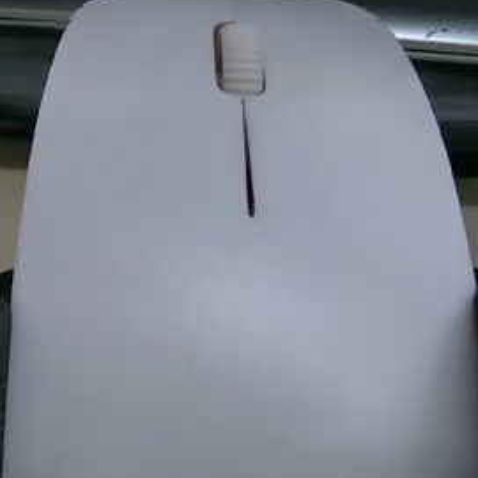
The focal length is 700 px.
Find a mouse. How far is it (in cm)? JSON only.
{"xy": [248, 447], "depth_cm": 7.2}
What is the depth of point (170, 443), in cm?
7.2
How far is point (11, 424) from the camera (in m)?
0.075
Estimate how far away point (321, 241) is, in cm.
8.3
